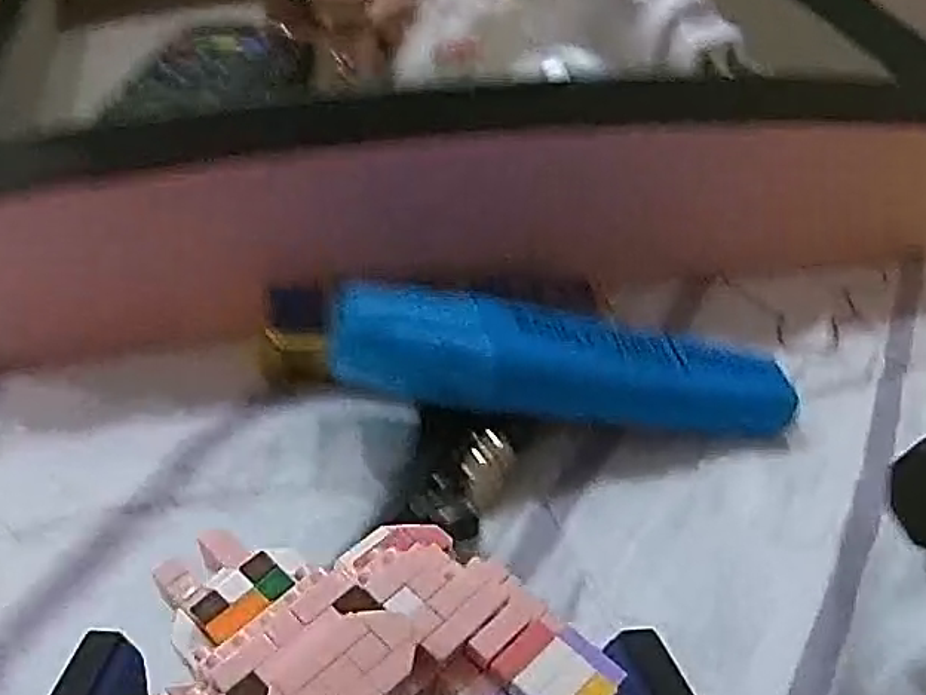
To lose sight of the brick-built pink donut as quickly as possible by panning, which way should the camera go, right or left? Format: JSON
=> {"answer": "right"}
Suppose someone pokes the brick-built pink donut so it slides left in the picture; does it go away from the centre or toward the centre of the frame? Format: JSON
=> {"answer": "away from the centre"}
